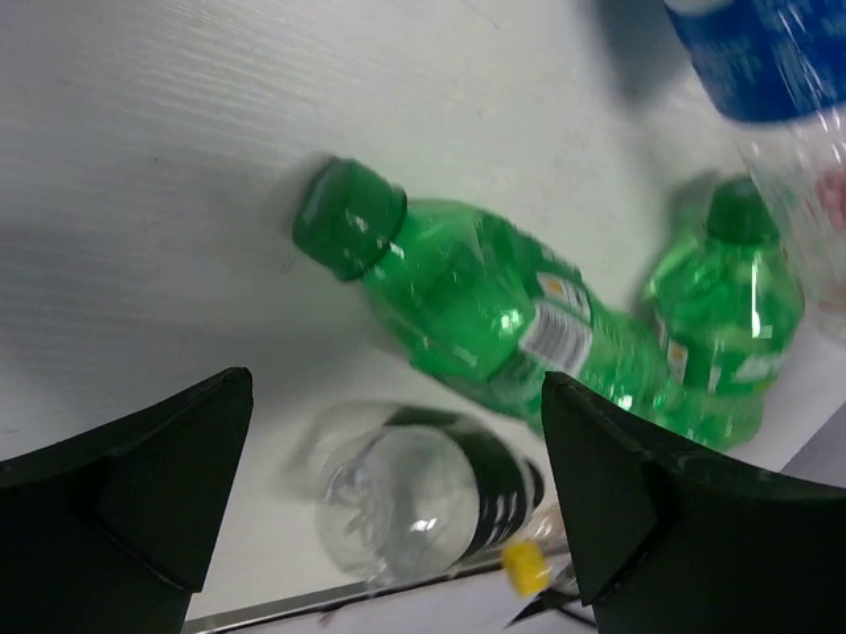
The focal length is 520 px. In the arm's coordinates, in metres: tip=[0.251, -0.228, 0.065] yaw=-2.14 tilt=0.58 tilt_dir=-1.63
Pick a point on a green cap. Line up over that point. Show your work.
Green cap: pixel (350, 217)
Going straight down, the gripper lands at: (330, 300)
Gap right in the image ≈ -0.001 m
Gap up in the image ≈ 0.043 m
Image right, in the arm's axes = (cos(yaw), sin(yaw)) = (cos(-2.14), sin(-2.14)) = (-0.539, -0.842)
Image up, in the arm's axes = (-sin(yaw), cos(yaw)) = (0.842, -0.539)
Move = gap right * image right + gap up * image up = -0.001 * (-0.539, -0.842) + 0.043 * (0.842, -0.539) = (0.037, -0.022) m
Goal = tip + move = (0.251, -0.228) + (0.037, -0.022) = (0.288, -0.250) m
Length of the move = sqrt(0.037^2 + (-0.022)^2) = 0.043 m
Lined up to begin with (within 0.02 m)? 0.043 >= 0.02, so no
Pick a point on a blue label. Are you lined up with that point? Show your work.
Blue label: pixel (768, 58)
Going straight down, the gripper lands at: (330, 300)
Gap right in the image ≈ 0.104 m
Gap up in the image ≈ 0.078 m
Image right, in the arm's axes = (cos(yaw), sin(yaw)) = (cos(-2.14), sin(-2.14)) = (-0.539, -0.842)
Image up, in the arm's axes = (-sin(yaw), cos(yaw)) = (0.842, -0.539)
Move = gap right * image right + gap up * image up = 0.104 * (-0.539, -0.842) + 0.078 * (0.842, -0.539) = (0.010, -0.130) m
Goal = tip + move = (0.251, -0.228) + (0.010, -0.130) = (0.261, -0.358) m
Length of the move = sqrt(0.010^2 + (-0.130)^2) = 0.130 m
Lined up (within 0.02 m)? 0.130 >= 0.02, so no
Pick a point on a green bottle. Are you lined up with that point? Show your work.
Green bottle: pixel (723, 291)
Going straight down, the gripper lands at: (330, 300)
Gap right in the image ≈ 0.169 m
Gap up in the image ≈ -0.023 m
Image right, in the arm's axes = (cos(yaw), sin(yaw)) = (cos(-2.14), sin(-2.14)) = (-0.539, -0.842)
Image up, in the arm's axes = (-sin(yaw), cos(yaw)) = (0.842, -0.539)
Move = gap right * image right + gap up * image up = 0.169 * (-0.539, -0.842) + (-0.023) * (0.842, -0.539) = (-0.110, -0.130) m
Goal = tip + move = (0.251, -0.228) + (-0.110, -0.130) = (0.141, -0.358) m
Length of the move = sqrt((-0.110)^2 + (-0.130)^2) = 0.170 m
Lined up (within 0.02 m)? 0.170 >= 0.02, so no
